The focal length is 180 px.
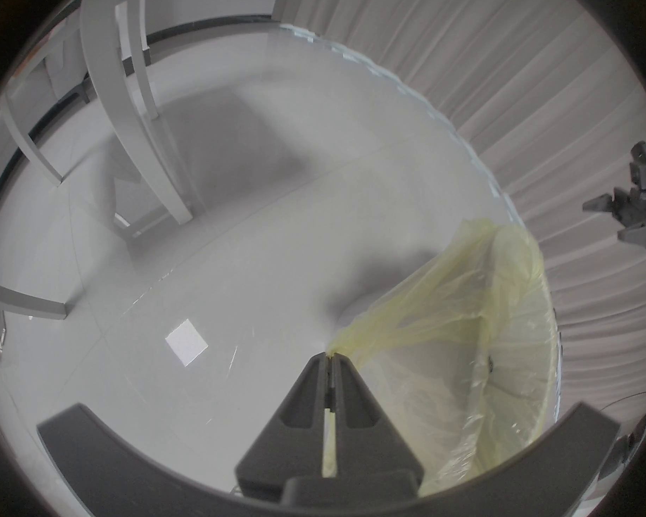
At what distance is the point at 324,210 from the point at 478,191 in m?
0.751

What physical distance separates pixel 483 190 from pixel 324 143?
2.577 ft

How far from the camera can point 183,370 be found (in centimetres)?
19.8

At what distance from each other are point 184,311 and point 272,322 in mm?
135

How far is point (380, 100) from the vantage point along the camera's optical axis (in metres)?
0.605

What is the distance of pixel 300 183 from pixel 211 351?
33.0 cm

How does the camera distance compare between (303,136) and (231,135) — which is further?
(303,136)

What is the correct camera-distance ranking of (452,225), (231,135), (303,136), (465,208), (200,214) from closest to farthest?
(200,214)
(231,135)
(303,136)
(452,225)
(465,208)

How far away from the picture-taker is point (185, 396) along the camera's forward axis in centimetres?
18.6

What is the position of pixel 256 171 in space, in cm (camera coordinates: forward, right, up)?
(32.6, -13.0, 17.1)

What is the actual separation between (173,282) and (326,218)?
0.284m

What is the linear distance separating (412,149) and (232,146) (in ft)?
1.795

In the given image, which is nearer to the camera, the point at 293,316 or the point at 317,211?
the point at 293,316

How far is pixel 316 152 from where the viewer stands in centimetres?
38.6

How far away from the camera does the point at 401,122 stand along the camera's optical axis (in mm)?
581

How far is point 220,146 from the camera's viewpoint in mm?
320

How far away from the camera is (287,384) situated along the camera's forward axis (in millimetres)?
237

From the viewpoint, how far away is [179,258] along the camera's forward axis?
0.242m

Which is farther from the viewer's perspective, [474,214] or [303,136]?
[474,214]

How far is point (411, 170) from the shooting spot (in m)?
0.479

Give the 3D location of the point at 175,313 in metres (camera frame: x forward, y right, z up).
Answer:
(0.219, -0.219, -0.080)

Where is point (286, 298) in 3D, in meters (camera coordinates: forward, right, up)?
(0.277, -0.056, -0.062)

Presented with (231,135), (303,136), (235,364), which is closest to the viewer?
(235,364)
